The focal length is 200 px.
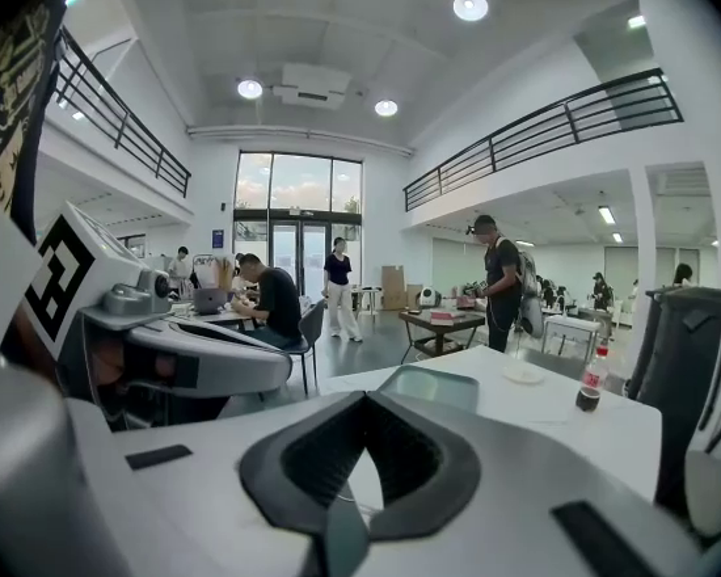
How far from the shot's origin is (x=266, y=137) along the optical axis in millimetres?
4441

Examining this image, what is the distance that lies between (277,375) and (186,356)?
56 mm

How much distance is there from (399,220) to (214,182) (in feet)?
17.146

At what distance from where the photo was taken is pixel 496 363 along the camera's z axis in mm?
588

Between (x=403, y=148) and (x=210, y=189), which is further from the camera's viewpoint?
(x=403, y=148)

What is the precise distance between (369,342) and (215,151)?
6170 millimetres

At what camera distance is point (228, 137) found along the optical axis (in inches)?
157.53

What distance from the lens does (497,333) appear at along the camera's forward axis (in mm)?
1449

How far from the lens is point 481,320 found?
1.590 metres

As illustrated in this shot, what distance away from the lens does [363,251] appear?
5533 millimetres

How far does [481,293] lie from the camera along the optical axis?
58.42 inches

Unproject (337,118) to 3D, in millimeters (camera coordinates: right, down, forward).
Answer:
(-616, -4446, 4323)

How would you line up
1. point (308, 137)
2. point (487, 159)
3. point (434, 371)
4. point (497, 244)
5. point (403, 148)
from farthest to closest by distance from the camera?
1. point (403, 148)
2. point (308, 137)
3. point (487, 159)
4. point (497, 244)
5. point (434, 371)

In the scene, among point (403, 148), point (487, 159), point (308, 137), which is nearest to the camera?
point (487, 159)

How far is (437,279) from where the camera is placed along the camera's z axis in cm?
620.9

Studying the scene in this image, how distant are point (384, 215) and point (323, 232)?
1856 millimetres

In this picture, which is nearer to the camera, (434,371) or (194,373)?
(194,373)

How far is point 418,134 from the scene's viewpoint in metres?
4.763

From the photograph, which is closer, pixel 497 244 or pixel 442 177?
pixel 497 244

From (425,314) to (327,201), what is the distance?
4.723 meters

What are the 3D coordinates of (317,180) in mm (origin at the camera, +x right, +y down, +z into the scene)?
(-1219, -3096, 5272)

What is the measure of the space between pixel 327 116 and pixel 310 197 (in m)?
2.221

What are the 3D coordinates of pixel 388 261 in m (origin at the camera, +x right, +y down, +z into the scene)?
(0.819, -0.786, 5.722)
